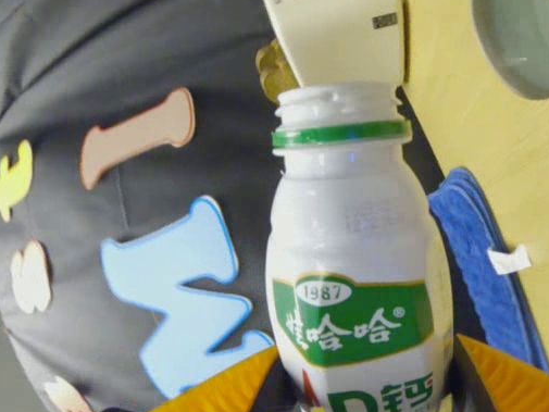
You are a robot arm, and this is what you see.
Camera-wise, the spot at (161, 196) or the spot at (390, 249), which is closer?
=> spot at (390, 249)
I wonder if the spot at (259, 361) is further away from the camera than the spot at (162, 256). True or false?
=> False.
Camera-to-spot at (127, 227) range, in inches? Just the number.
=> 24.4
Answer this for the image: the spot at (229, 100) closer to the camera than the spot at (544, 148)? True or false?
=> False.
